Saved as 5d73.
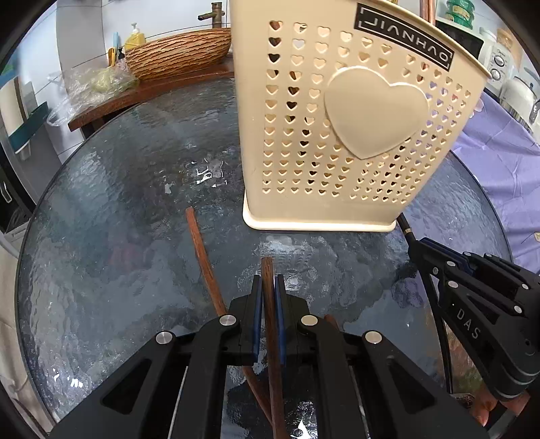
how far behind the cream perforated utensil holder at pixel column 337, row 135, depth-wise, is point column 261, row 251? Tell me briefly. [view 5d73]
6 cm.
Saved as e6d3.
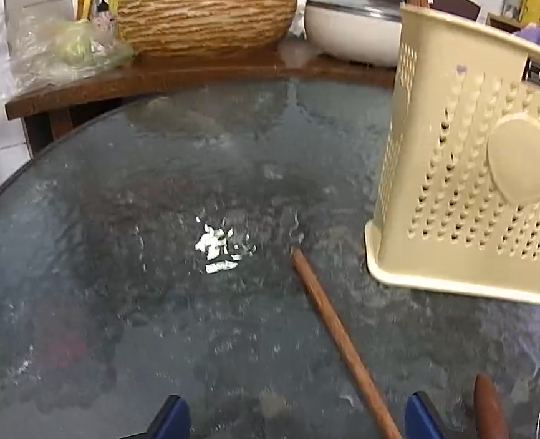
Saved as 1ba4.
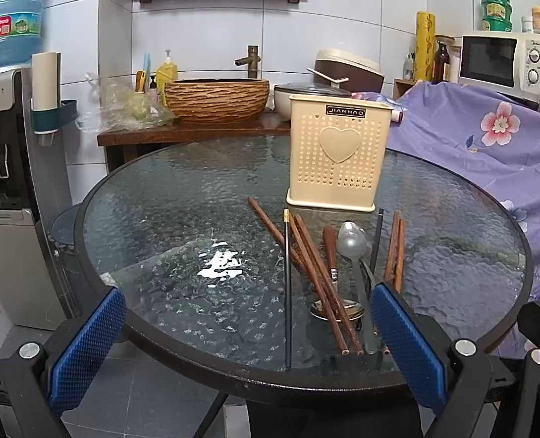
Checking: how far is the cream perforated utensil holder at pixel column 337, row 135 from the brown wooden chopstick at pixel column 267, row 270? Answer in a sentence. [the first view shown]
The distance is about 9 cm.
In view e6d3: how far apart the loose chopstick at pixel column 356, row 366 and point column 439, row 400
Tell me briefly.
~5 cm
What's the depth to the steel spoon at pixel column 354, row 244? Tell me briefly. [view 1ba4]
Roughly 33 cm from the viewpoint.
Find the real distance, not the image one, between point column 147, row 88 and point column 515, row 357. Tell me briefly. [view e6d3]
Best guess: 67 cm.
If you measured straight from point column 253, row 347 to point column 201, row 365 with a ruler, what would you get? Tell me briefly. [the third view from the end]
About 2 cm, straight-line.
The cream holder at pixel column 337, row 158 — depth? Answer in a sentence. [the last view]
I'd say 41 cm.
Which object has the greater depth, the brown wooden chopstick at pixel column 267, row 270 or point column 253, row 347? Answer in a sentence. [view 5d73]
The brown wooden chopstick at pixel column 267, row 270 is the more distant one.
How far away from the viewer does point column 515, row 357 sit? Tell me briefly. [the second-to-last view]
Close to 18 cm.
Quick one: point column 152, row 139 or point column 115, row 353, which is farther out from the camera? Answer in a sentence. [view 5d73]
I'd go with point column 152, row 139.
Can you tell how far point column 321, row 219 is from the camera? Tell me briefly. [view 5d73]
Maybe 15 cm.
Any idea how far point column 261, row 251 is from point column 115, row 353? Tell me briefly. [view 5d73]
Looks like 13 cm.
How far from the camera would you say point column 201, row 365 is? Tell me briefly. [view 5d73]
Approximately 5 cm.
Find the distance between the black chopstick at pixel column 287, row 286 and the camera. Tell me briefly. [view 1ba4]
About 29 cm.
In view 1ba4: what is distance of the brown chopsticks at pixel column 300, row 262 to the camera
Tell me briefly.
32 cm from the camera.
